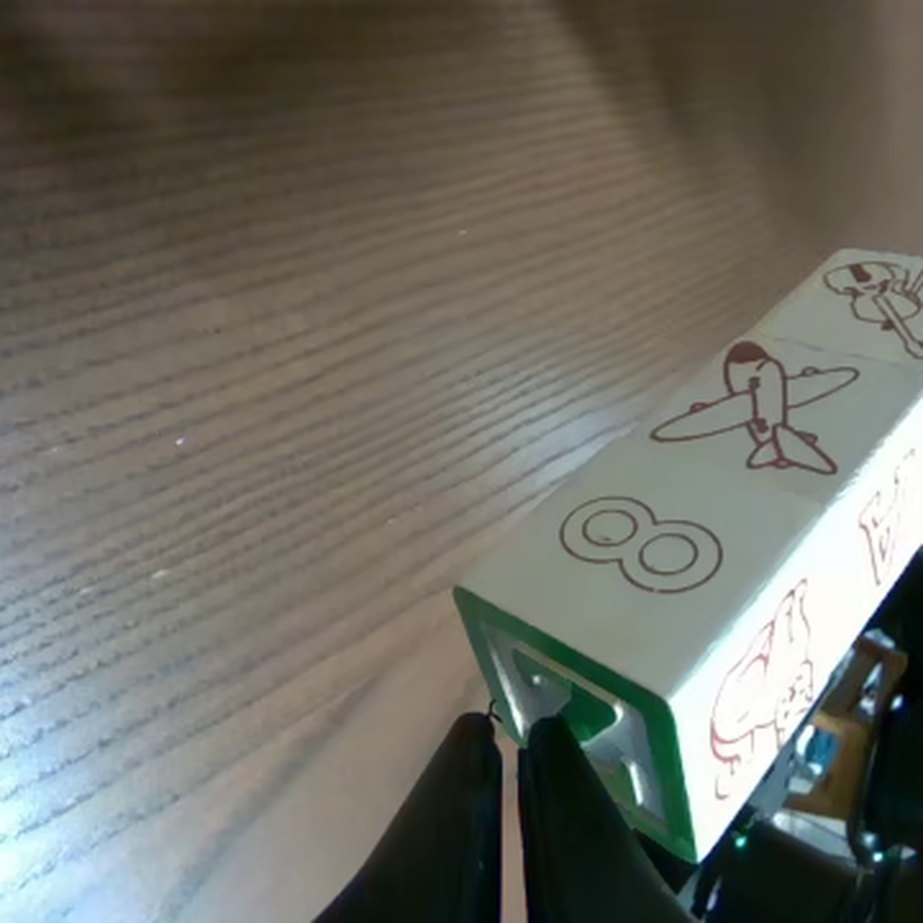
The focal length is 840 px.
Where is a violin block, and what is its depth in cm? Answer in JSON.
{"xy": [670, 601], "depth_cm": 9.1}
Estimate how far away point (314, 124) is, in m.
0.15
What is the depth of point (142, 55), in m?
0.13
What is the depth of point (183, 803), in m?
0.17
